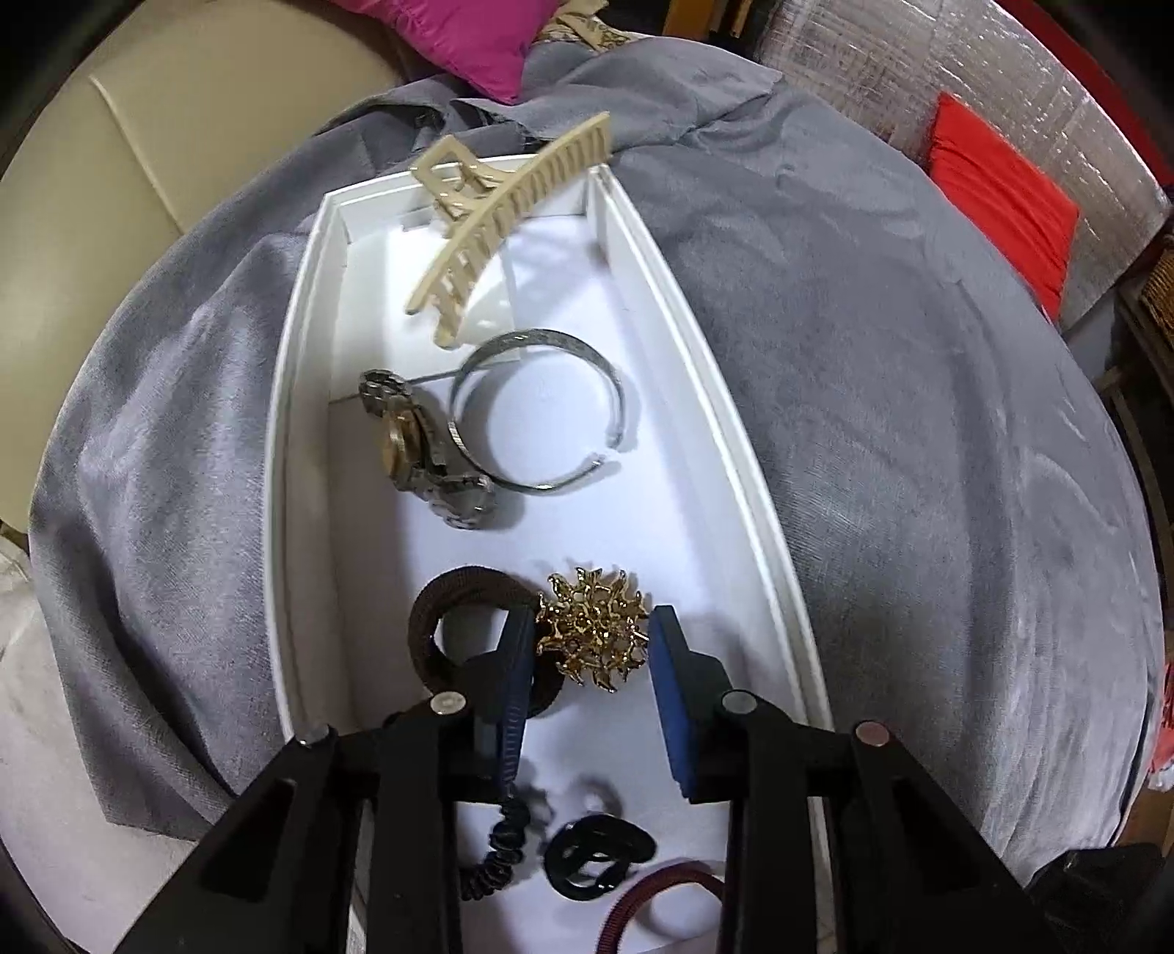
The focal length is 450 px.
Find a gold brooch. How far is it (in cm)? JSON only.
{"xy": [591, 632], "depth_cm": 12.5}
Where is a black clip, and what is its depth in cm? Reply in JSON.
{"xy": [599, 856], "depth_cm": 10.0}
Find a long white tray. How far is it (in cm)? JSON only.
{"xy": [742, 470], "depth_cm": 12.0}
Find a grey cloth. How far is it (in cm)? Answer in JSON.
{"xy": [918, 478], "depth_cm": 17.4}
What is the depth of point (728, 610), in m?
0.134
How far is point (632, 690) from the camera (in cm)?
12.7
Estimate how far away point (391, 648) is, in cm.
12.3
